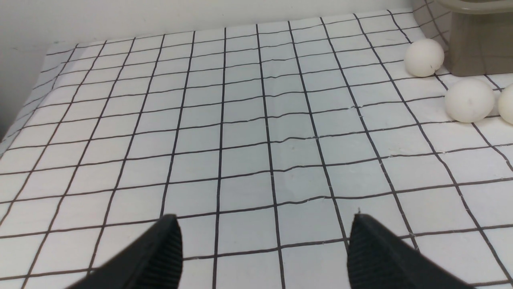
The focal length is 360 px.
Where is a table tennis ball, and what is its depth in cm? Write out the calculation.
Position in the image: (425, 55)
Edge pixels: (418, 40), (429, 75)
Span in pixels = sqrt((429 - 418)^2 + (75 - 40)^2) = 37 px
True span ≈ 3.9 cm
Depth = focal length * true span / span in pixels = 360 * 3.9 / 37 = 37.9 cm
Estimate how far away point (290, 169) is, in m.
0.325
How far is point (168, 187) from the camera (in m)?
0.328
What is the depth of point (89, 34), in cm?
58.5
